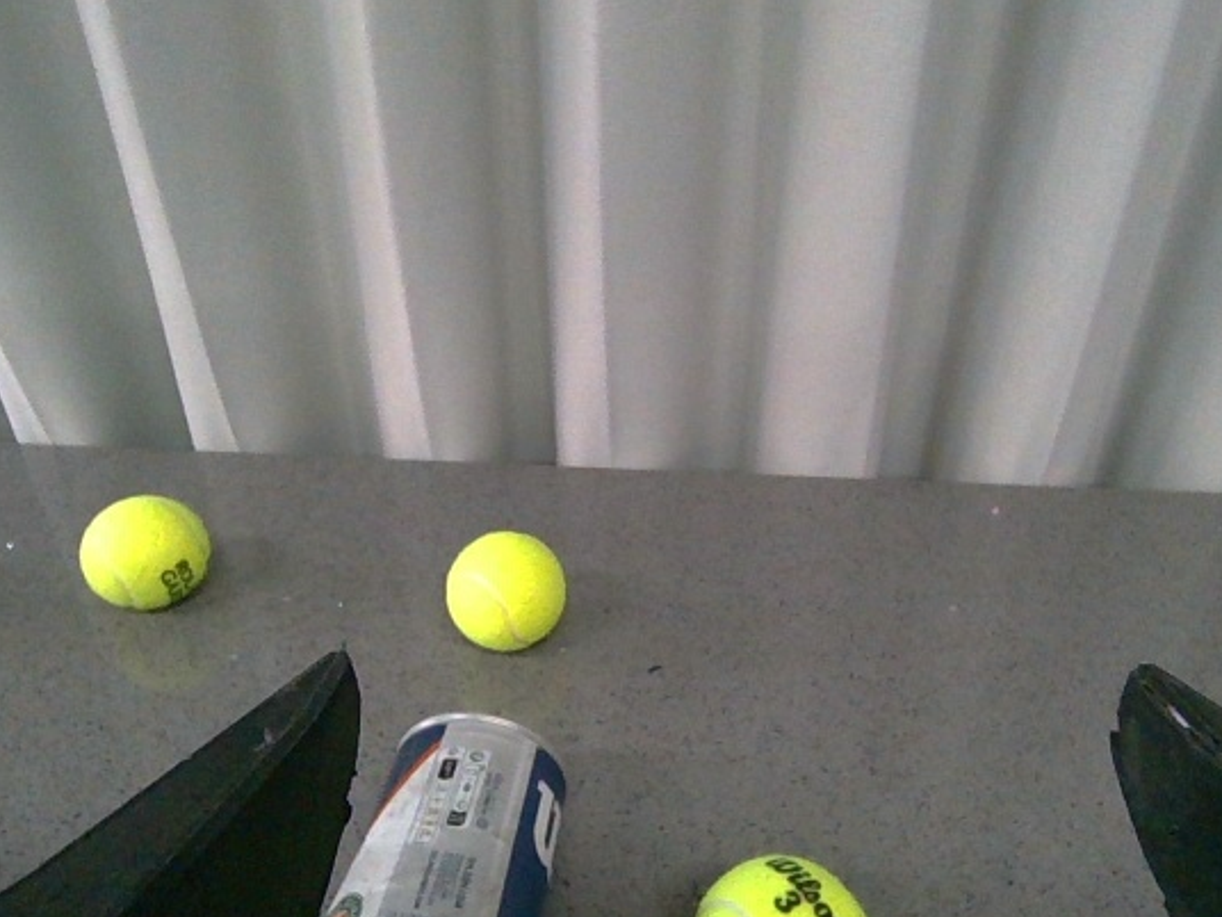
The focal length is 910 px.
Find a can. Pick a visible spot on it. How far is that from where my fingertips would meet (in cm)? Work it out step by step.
Where the fingertips would meet: pixel (719, 684), depth ≈ 10.0 cm
Can: pixel (445, 867), depth ≈ 33.0 cm
Ahead = object depth - fingertip depth = 33.0 - 10.0 = 23.0 cm
Right of the fingertips ≈ -8.2 cm
Down from the fingertips ≈ 11.9 cm
Distance = √(ahead² + right² + down²) = √(23.0² + (-8.2)² + 11.9²) = 27.2 cm
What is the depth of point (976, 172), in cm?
63.6
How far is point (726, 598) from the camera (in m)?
0.59
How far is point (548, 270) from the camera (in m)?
0.66
